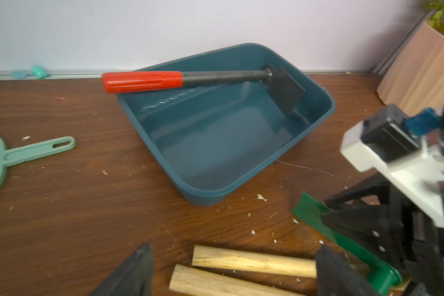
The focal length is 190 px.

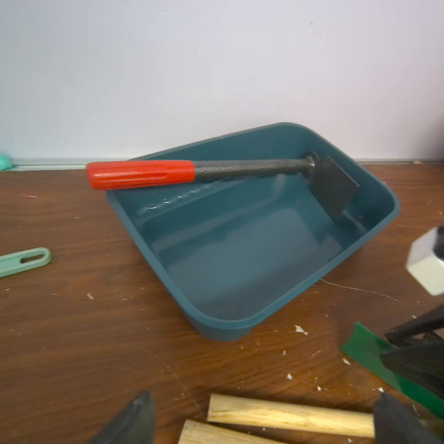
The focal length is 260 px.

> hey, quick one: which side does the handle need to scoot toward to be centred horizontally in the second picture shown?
right
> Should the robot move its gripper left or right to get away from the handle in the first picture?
right
